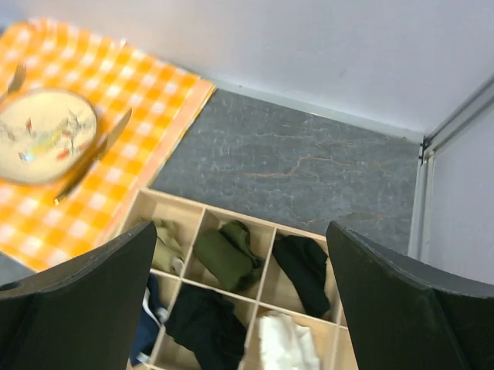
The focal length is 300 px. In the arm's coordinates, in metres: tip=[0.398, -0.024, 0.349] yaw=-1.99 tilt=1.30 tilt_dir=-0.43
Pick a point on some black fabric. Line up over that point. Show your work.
Black fabric: at (203, 324)
Spot straight below the gripper: (235, 291)
Gap right in the picture ≈ -0.041 m
Gap up in the picture ≈ -0.041 m
Picture right, in the arm's axes = (cos(yaw), sin(yaw)) = (cos(-1.99), sin(-1.99)) = (-0.407, -0.913)
Picture up, in the arm's axes = (-sin(yaw), cos(yaw)) = (0.913, -0.407)
Move = gap right * picture right + gap up * picture up = -0.041 * (-0.407, -0.913) + (-0.041) * (0.913, -0.407) = (-0.021, 0.054) m
Goal = tip + move = (0.398, -0.024) + (-0.021, 0.054) = (0.377, 0.030) m
Distance to move = sqrt((-0.021)^2 + 0.054^2) = 0.058 m
Lined up to begin with (within 0.02 m)? 0.058 >= 0.02, so no
